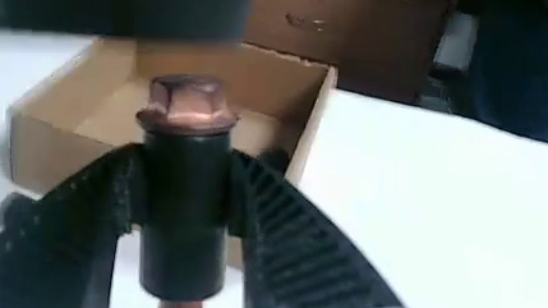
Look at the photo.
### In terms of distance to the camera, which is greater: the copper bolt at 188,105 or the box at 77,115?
box

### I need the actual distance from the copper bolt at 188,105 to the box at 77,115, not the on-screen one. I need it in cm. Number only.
26.5

